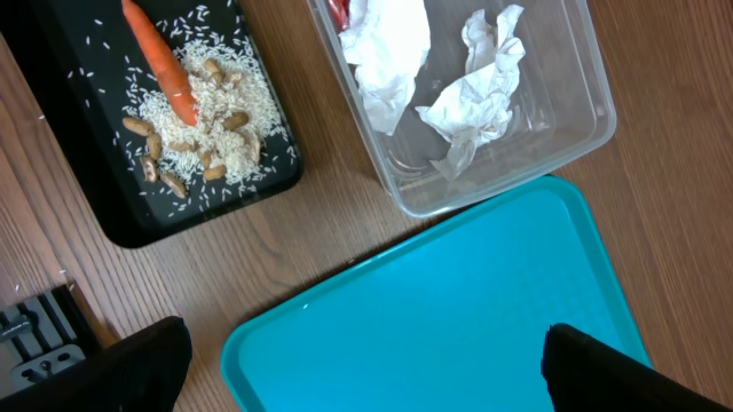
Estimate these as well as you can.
1. image from the wrist: is it up or down to get on the carrot seen at column 172, row 76
Use a full sentence.
Seen from the hand camera, aiming at the carrot seen at column 172, row 76 calls for a shift up.
2. Is the small nut scrap seen at column 168, row 179 on the gripper's right or left side? Use a full sentence.
To bring the tool in line with the small nut scrap seen at column 168, row 179, nudge it left.
3. Need depth of the carrot seen at column 172, row 76 from the camera. [meters] Use a full sentence.
The camera is separated from the carrot seen at column 172, row 76 by 0.320 meters.
4. The gripper must shift which way to line up with the carrot seen at column 172, row 76, left or right? Use a full sentence.
The carrot seen at column 172, row 76 is positioned to the gripper's left.
